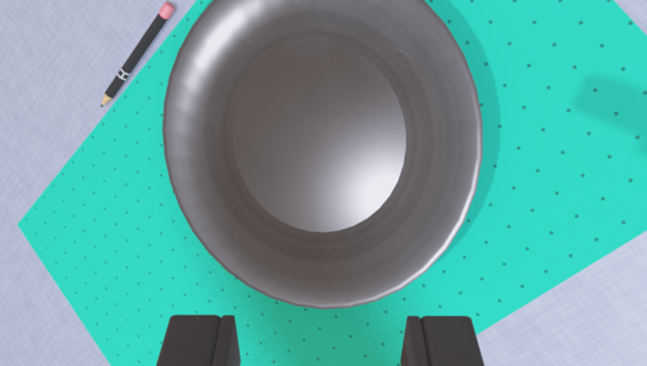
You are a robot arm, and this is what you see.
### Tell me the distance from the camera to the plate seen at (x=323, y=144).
~298 mm

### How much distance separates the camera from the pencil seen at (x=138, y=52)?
~337 mm

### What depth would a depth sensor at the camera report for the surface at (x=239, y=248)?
~319 mm

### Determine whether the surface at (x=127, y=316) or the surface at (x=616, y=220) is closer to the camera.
The surface at (x=616, y=220)

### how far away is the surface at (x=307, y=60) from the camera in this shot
~295 mm

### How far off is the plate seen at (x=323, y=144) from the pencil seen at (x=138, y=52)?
~138 mm

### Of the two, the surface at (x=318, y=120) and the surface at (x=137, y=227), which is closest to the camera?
The surface at (x=318, y=120)

